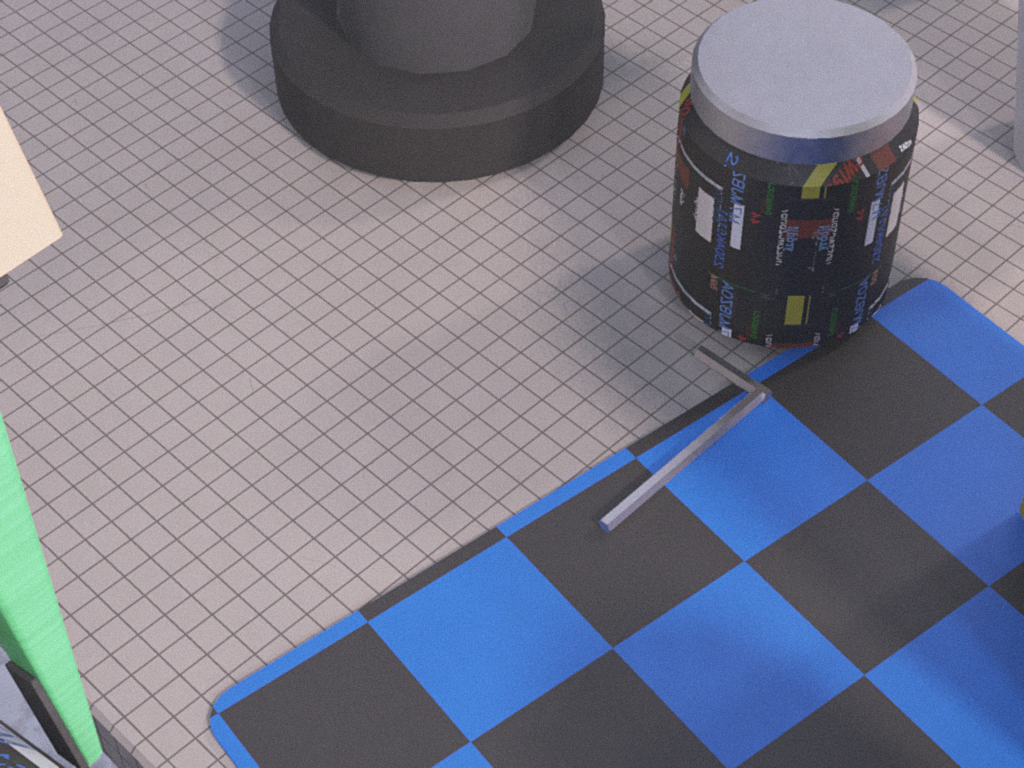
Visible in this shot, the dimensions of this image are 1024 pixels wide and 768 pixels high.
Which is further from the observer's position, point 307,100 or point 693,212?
point 307,100

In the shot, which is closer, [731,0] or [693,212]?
[693,212]

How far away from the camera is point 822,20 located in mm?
643

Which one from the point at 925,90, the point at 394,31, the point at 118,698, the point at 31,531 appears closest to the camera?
the point at 31,531

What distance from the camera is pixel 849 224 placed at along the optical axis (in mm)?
632

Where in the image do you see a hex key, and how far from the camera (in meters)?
[700,442], 0.646 meters

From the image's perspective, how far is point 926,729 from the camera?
1.882 feet

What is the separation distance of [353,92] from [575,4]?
0.339 feet

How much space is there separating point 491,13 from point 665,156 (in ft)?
0.301

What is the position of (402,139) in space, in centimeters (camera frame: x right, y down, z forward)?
(-4.2, -9.5, 72.6)

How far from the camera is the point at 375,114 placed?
724 mm

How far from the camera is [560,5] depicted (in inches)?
30.15

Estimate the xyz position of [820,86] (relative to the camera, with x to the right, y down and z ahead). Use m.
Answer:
(0.102, -0.098, 0.619)

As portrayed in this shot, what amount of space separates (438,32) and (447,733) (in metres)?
0.284

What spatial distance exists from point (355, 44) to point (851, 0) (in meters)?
0.227

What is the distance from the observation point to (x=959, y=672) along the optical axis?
0.587 meters

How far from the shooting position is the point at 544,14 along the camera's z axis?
0.762 m

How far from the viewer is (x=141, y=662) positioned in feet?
1.956
